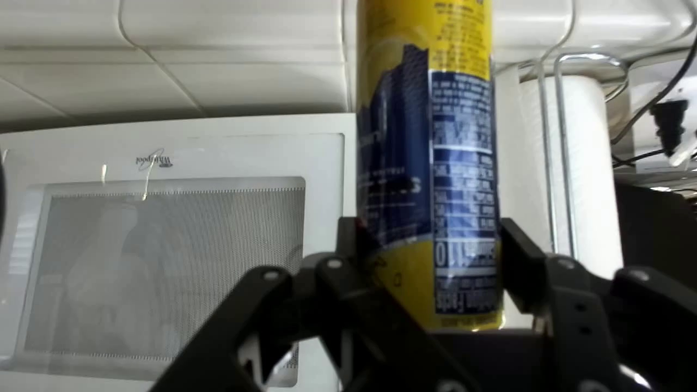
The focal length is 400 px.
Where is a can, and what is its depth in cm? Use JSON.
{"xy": [425, 89], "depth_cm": 13.9}
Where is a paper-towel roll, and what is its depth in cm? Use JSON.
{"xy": [519, 135], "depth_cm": 30.4}
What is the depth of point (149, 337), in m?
0.37
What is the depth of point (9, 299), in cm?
39.5
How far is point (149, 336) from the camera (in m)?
0.37
